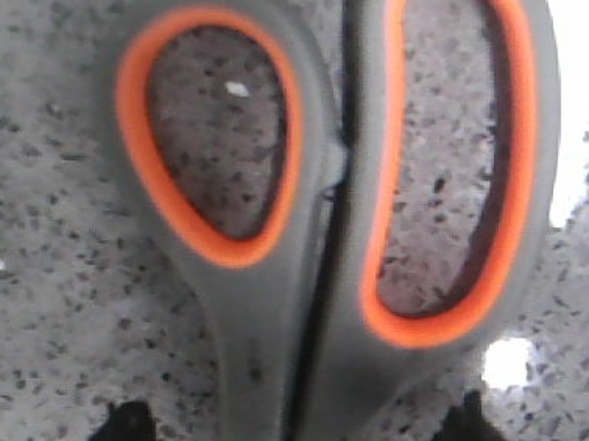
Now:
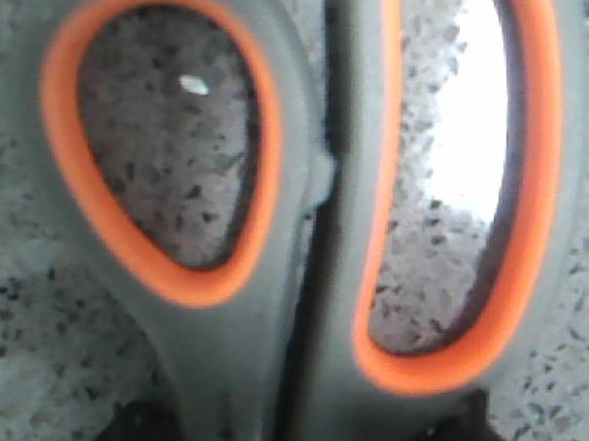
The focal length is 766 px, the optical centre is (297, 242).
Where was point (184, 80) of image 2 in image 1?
[229, 85]
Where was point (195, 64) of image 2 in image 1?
[238, 72]
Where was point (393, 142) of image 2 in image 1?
[396, 134]
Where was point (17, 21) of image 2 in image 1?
[99, 39]
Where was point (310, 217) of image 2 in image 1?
[329, 197]
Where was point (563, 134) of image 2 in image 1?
[540, 128]
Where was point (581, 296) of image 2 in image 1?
[565, 269]
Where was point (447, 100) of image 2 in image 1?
[448, 101]
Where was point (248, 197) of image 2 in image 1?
[277, 180]
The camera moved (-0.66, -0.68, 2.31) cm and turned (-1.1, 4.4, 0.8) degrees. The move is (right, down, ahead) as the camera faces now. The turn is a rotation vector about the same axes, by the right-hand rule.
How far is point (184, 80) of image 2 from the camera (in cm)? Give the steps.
Match in image 1: (229, 85)
Lens distortion: small
With the camera's turn undone = (229, 85) rotated by (1.1, -4.4, -0.8) degrees = (166, 69)
Parallax in x = 166 - 184 = -18 px
Pixels from centre = 166 - 297 = -131 px
Depth = (focal length · move right - pixels from centre · move ahead) / parallax = (766 · (-0.66) - (-131) · 2.31) / (-18) = (-505.56 - (-302.61)) / (-18) = -202.95 / (-18) = 11.3 cm
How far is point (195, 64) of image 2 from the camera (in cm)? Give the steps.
Match in image 1: (238, 72)
Lens distortion: small
With the camera's turn undone = (238, 72) rotated by (1.1, -4.4, -0.8) degrees = (175, 56)
Parallax in x = 175 - 195 = -20 px
Pixels from centre = 175 - 297 = -122 px
Depth = (focal length · move right - pixels from centre · move ahead) / parallax = (766 · (-0.66) - (-122) · 2.31) / (-20) = (-505.56 - (-281.82)) / (-20) = -223.74 / (-20) = 11.2 cm
